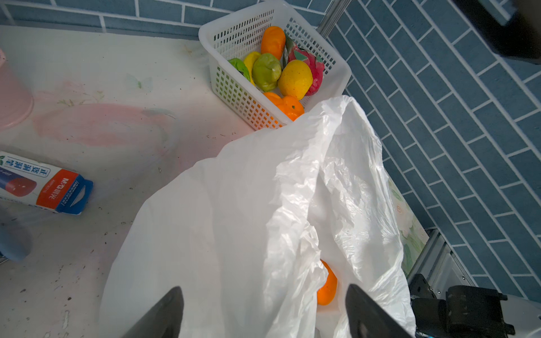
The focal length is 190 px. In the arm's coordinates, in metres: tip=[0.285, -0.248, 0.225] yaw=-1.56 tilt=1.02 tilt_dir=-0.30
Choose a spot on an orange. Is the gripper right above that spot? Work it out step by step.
Orange: at (327, 291)
Where the gripper would land: (195, 287)
Gap right in the image ≈ 0.181 m
Gap up in the image ≈ -0.006 m
Image right, in the arm's axes = (cos(yaw), sin(yaw)) = (cos(-1.56), sin(-1.56)) = (0.011, -1.000)
Image up, in the arm's axes = (-sin(yaw), cos(yaw)) = (1.000, 0.011)
Move = gap right · image right + gap up · image up = 0.181 · (0.011, -1.000) + (-0.006) · (1.000, 0.011) = (-0.004, -0.181) m
Target = tip + move = (0.285, -0.248) + (-0.004, -0.181) = (0.281, -0.429) m
Distance to move = √((-0.004)² + (-0.181)²) = 0.181 m
Lined up (within 0.02 m)? 0.181 ≥ 0.02, so no
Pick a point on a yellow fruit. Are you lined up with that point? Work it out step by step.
Yellow fruit: at (296, 80)
Where the gripper would land: (195, 287)
Gap right in the image ≈ 0.132 m
Gap up in the image ≈ 0.368 m
Image right, in the arm's axes = (cos(yaw), sin(yaw)) = (cos(-1.56), sin(-1.56)) = (0.011, -1.000)
Image up, in the arm's axes = (-sin(yaw), cos(yaw)) = (1.000, 0.011)
Move = gap right · image right + gap up · image up = 0.132 · (0.011, -1.000) + 0.368 · (1.000, 0.011) = (0.369, -0.128) m
Target = tip + move = (0.285, -0.248) + (0.369, -0.128) = (0.654, -0.376) m
Distance to move = √(0.369² + (-0.128)²) = 0.391 m
Lined up (within 0.02 m)? 0.391 ≥ 0.02, so no
